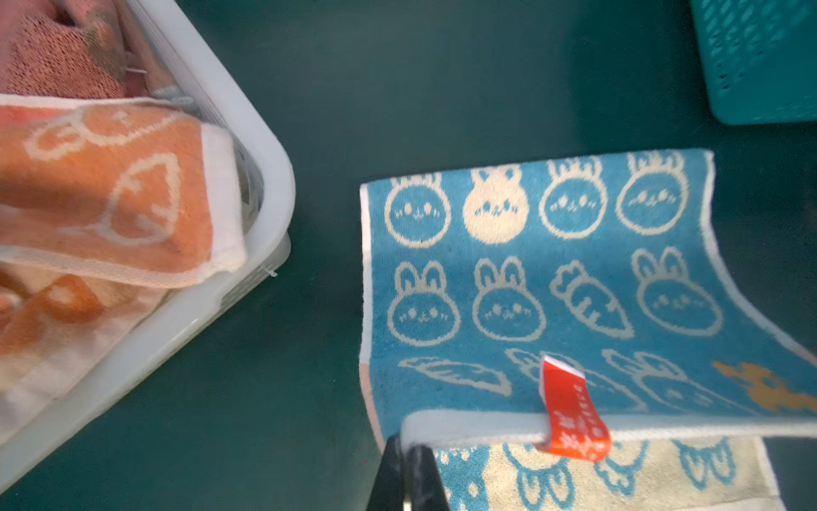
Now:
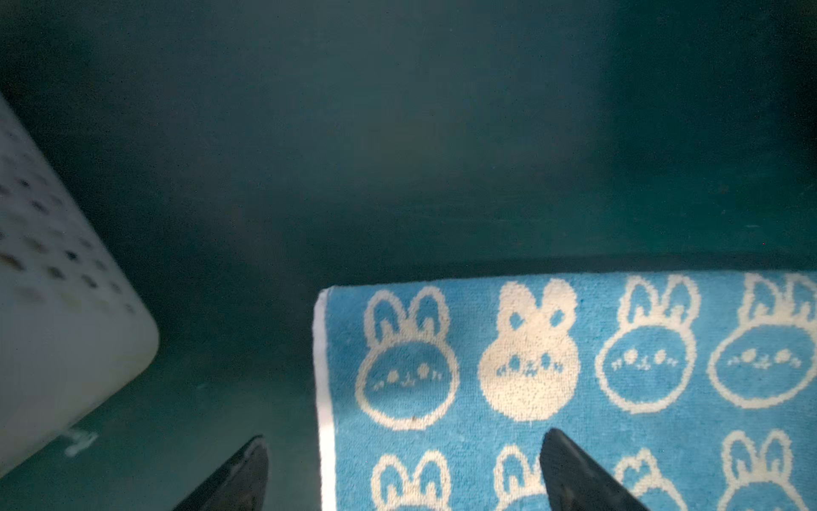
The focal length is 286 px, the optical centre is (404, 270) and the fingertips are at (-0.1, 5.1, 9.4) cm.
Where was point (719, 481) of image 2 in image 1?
[632, 280]
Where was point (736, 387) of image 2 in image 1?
[636, 220]
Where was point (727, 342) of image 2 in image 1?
[626, 188]
